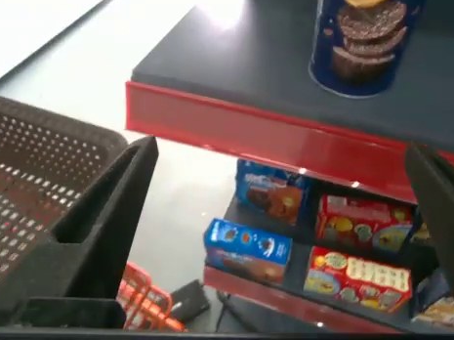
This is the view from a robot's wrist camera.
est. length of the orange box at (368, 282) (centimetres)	15
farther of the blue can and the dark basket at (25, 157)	dark basket
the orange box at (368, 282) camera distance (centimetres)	47
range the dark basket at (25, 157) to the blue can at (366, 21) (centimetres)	35
